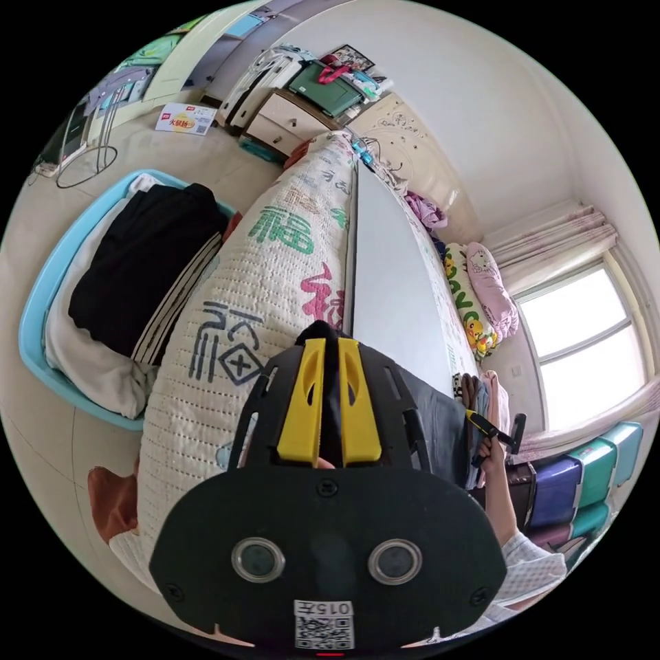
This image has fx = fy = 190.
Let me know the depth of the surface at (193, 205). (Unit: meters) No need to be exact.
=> Somewhere near 0.31 m.
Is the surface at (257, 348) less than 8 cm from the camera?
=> no
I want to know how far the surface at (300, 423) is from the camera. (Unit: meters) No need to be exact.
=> I'd estimate 0.07 m.
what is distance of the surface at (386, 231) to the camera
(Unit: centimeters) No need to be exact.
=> 56 cm, roughly.
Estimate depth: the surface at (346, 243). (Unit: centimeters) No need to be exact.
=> It's about 36 cm away.
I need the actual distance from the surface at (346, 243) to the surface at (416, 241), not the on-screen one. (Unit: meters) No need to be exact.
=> 0.76 m or so.
